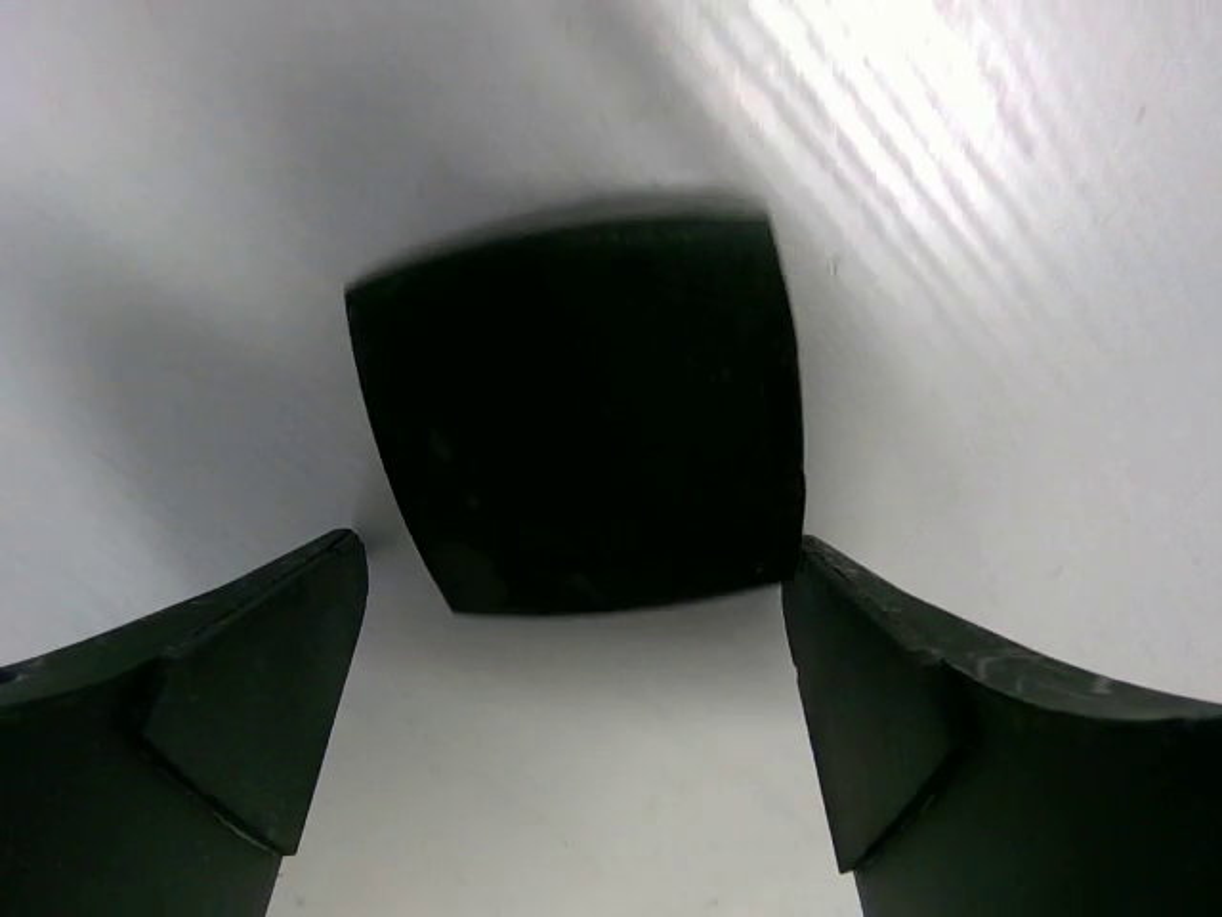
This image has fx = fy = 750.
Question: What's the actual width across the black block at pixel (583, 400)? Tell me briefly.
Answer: 7 centimetres, roughly.

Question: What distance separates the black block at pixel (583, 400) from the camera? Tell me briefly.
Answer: Somewhere near 12 centimetres.

